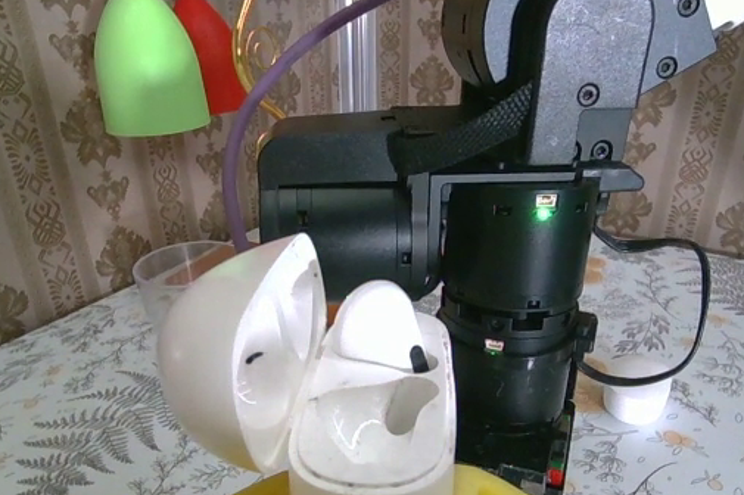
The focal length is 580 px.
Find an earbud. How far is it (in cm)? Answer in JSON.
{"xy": [374, 330], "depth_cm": 8.5}
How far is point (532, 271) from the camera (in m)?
0.21
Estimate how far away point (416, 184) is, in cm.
19.7
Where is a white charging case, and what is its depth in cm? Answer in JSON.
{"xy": [270, 392], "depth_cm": 7.0}
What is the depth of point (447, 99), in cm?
81.6
